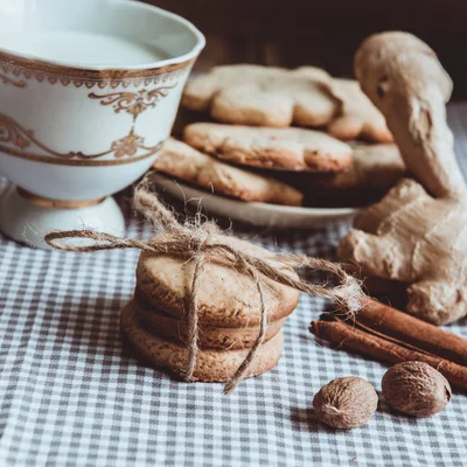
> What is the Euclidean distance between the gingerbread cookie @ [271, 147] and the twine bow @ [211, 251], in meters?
It comes to 0.088 m.
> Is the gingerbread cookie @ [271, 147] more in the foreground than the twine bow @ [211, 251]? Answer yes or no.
no
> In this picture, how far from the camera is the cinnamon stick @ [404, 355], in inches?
It's about 17.5 in away.
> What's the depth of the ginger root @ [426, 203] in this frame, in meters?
I'd estimate 0.491 m.
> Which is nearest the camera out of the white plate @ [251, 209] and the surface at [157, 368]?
The nearer one is the surface at [157, 368].
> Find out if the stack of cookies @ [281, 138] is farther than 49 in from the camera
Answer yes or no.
no
